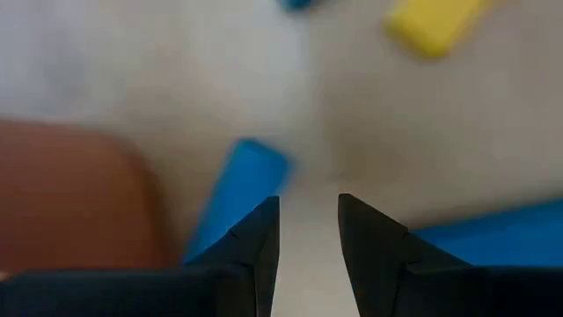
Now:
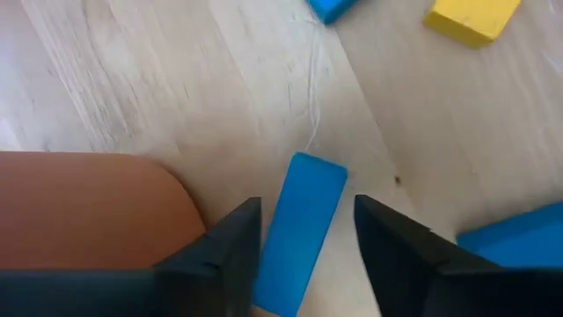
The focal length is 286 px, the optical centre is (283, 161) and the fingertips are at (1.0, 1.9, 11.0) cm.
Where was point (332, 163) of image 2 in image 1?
[278, 153]
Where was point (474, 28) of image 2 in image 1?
[428, 35]
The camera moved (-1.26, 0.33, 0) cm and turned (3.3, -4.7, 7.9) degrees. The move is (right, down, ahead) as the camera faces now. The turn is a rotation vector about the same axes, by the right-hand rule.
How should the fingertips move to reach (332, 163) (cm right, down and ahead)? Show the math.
In image 1: (278, 153)
Lens distortion: small
With the camera's turn undone = (278, 153) rotated by (-3.3, 4.7, -7.9) degrees = (302, 169)
Shift in x = 302 - 332 = -30 px
Pixels from centre = 302 - 283 = 19 px
Depth = (focal length * move right - pixels from centre * move ahead) / shift = (286 * (-1.26) - 19 * 0) / (-30) = (-360.36 - 0) / (-30) = -360.36 / (-30) = 12.0 cm
Right of the camera = (x - centre x) * depth / focal length = (332 - 283) * 12.0 / 286 = 2.1 cm
Down from the camera = (y - centre y) * depth / focal length = (163 - 161) * 12.0 / 286 = 0.1 cm
From the fingertips = (right, down, depth) - fingertips = (2.1, 0.1, 12.0) - (1.0, 1.9, 11.0) = (1.1, -1.8, 1.0) cm
Between the fingers? no
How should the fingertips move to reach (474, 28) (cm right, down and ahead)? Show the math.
In image 1: (428, 35)
Lens distortion: small
With the camera's turn undone = (428, 35) rotated by (-3.3, 4.7, -7.9) degrees = (436, 29)
Shift in x = 436 - 474 = -38 px
Pixels from centre = 436 - 283 = 153 px
Depth = (focal length * move right - pixels from centre * move ahead) / shift = (286 * (-1.26) - 153 * 0) / (-38) = (-360.36 - 0) / (-38) = -360.36 / (-38) = 9.5 cm
Right of the camera = (x - centre x) * depth / focal length = (474 - 283) * 9.5 / 286 = 6.3 cm
Down from the camera = (y - centre y) * depth / focal length = (28 - 161) * 9.5 / 286 = -4.4 cm
From the fingertips = (right, down, depth) - fingertips = (6.3, -4.4, 9.5) - (1.0, 1.9, 11.0) = (5.3, -6.3, -1.5) cm
Between the fingers? no
